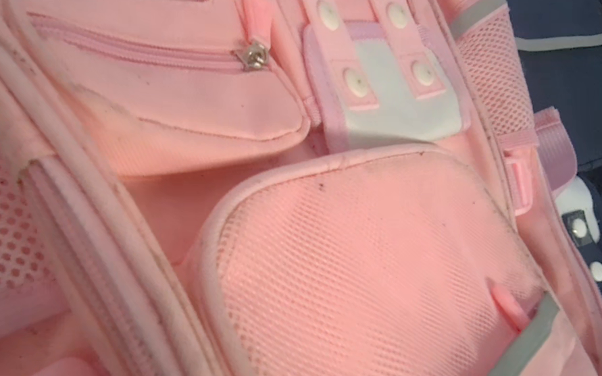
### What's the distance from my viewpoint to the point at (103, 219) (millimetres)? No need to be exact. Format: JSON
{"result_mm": 88}

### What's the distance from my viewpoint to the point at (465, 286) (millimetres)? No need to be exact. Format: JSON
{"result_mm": 194}

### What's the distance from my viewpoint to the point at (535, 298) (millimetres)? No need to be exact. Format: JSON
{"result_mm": 239}

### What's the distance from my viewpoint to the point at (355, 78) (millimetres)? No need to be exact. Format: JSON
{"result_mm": 212}

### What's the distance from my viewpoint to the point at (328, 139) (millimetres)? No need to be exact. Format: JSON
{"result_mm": 187}

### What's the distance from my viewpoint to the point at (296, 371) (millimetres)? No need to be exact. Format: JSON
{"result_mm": 117}

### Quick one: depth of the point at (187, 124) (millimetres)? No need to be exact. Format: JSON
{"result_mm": 136}

